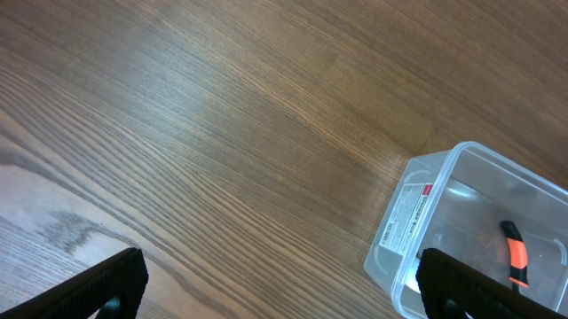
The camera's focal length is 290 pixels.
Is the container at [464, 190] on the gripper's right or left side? Right.
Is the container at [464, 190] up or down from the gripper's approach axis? Down.
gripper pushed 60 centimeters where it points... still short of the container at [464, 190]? No.
